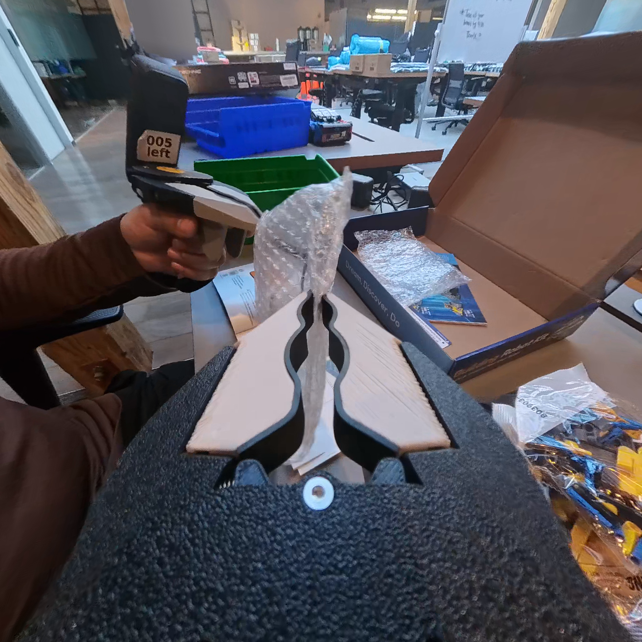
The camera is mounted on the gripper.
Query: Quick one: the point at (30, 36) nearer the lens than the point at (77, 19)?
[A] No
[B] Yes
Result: [B]
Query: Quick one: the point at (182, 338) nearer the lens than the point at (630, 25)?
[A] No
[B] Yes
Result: [B]
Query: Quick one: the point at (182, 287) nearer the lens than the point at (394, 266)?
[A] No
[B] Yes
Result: [B]
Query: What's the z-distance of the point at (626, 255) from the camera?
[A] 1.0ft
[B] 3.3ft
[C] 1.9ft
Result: [A]
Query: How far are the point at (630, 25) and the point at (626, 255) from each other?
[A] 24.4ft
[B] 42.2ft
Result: [A]
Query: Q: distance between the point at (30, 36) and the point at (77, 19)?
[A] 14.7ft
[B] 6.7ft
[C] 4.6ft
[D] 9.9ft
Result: [C]
